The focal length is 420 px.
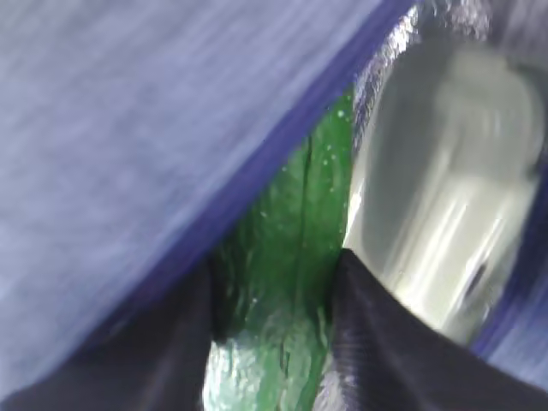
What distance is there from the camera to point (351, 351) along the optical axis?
0.10m

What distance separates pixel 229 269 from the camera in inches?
3.98

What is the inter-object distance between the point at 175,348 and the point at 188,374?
0.01m

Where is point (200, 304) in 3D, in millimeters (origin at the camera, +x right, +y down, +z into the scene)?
(-17, 26, 94)

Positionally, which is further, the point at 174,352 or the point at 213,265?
the point at 213,265

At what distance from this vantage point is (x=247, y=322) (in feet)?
0.34

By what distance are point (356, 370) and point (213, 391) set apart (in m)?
0.04

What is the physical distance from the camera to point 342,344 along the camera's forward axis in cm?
10.4

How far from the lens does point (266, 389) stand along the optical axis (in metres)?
0.11

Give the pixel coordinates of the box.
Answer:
(444, 197)

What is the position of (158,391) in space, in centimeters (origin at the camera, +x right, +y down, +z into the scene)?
(-1.8, 3.0, 6.4)

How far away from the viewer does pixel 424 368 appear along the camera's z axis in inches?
2.61

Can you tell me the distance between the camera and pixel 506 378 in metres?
0.06

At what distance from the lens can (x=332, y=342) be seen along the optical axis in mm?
118

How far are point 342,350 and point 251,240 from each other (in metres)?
0.04

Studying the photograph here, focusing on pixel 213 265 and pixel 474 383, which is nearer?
pixel 474 383
